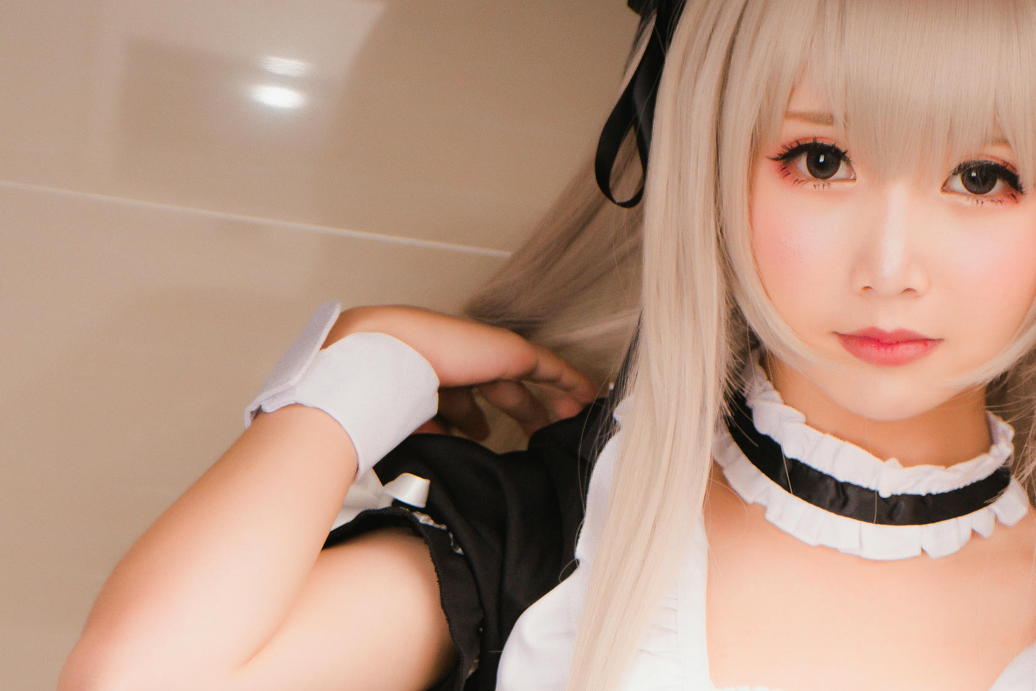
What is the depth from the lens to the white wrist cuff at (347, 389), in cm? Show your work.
Edges: (283, 353), (405, 437)
True size across the line of sight ≈ 5.9 cm
Size in pixels = √((405 − 283)² + (437 − 353)²) = 148 px
Focal length ≈ 4130 px
Depth = focal length × true size / size in pixels = 4130 × 5.9 / 148 = 164.6 cm
